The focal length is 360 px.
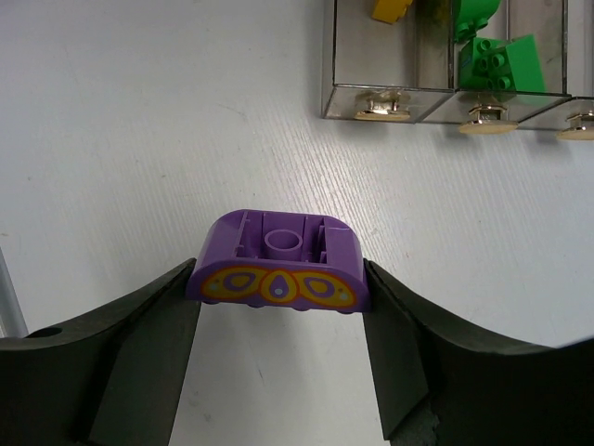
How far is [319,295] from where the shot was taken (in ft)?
0.394

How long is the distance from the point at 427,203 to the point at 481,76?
0.104 metres

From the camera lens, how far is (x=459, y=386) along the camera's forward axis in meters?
0.060

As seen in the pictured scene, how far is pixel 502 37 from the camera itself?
303mm

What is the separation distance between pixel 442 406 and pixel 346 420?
25.0 cm

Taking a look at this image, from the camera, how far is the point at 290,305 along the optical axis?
4.83 inches

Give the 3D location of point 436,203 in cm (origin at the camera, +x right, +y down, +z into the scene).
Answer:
(11.4, -2.0, 29.8)

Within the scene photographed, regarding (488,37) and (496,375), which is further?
(488,37)

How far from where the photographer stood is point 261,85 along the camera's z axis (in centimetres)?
29.1

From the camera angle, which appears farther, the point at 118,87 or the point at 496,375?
the point at 118,87

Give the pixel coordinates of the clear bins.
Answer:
[371,65]

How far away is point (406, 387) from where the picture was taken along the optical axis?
0.290 feet

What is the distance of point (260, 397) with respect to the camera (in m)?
0.283

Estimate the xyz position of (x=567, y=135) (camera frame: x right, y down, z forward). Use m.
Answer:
(0.206, -0.071, 0.274)

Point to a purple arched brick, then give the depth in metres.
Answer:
[278, 251], 0.122 metres

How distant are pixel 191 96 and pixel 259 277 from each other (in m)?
0.221

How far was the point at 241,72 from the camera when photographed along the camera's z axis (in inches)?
11.43

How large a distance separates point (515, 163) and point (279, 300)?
0.899 ft

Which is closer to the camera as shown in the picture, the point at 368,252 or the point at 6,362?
the point at 6,362
